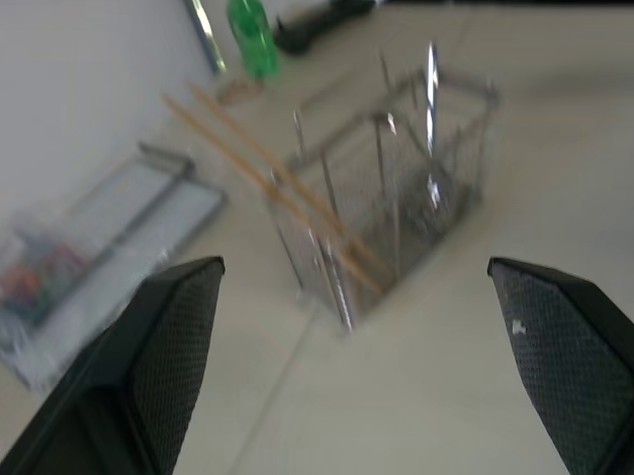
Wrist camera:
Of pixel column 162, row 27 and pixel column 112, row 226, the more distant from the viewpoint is pixel column 162, row 27.
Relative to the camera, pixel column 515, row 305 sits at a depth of 9 cm.
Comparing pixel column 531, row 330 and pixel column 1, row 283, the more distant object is pixel column 1, row 283.
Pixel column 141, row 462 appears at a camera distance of 6 cm.
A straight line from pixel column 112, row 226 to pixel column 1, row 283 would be 14 cm long.
